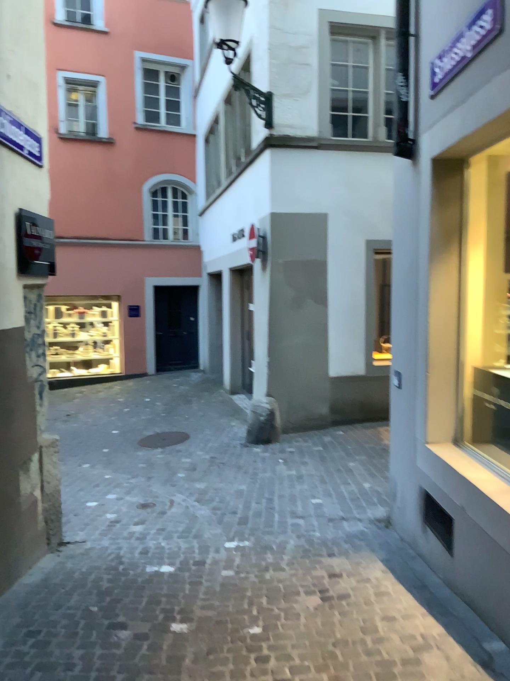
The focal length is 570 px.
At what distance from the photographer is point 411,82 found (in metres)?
3.61

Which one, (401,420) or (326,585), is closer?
(326,585)

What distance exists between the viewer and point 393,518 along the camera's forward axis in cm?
410

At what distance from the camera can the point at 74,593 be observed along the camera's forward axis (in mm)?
3123

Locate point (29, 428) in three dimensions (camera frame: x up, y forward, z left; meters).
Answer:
(-0.60, 3.59, 1.42)

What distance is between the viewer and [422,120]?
3348 millimetres

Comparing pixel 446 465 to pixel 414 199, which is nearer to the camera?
pixel 446 465

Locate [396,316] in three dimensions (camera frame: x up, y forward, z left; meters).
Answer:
(0.11, 3.97, -0.99)

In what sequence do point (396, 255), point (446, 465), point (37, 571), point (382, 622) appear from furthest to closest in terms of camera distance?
point (396, 255) > point (37, 571) > point (446, 465) > point (382, 622)

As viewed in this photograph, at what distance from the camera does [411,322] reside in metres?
3.64

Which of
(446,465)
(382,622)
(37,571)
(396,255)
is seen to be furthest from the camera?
(396,255)

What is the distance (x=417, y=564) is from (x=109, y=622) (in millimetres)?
1793

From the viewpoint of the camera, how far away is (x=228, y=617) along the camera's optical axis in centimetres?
285

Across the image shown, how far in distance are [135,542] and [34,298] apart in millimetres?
1845

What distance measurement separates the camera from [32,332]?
12.6 feet

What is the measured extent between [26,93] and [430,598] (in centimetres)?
366

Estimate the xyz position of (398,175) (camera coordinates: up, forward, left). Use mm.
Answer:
(1058, 3826, -972)

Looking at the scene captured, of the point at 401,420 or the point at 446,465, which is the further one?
the point at 401,420

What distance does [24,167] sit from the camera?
358 centimetres

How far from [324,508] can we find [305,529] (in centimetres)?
47

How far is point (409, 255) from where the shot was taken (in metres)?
3.70

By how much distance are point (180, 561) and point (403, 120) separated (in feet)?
10.4

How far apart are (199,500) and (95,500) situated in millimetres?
900
